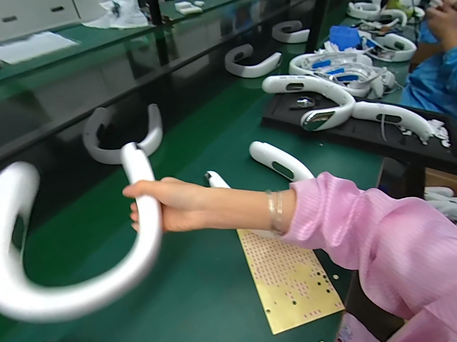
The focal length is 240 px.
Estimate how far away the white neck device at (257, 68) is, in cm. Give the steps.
Endpoints: (225, 54), (276, 68)
True size ≈ 20.8 cm
Size in pixels = √((276 - 225)² + (68 - 54)²) = 53 px
Depth = focal length × true size / size in pixels = 240 × 20.8 / 53 = 94.2 cm
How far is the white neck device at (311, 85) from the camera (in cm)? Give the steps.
Endpoints: (276, 75), (332, 128)
True size ≈ 21.6 cm
Size in pixels = √((332 - 276)² + (128 - 75)²) = 77 px
Depth = focal length × true size / size in pixels = 240 × 21.6 / 77 = 67.3 cm
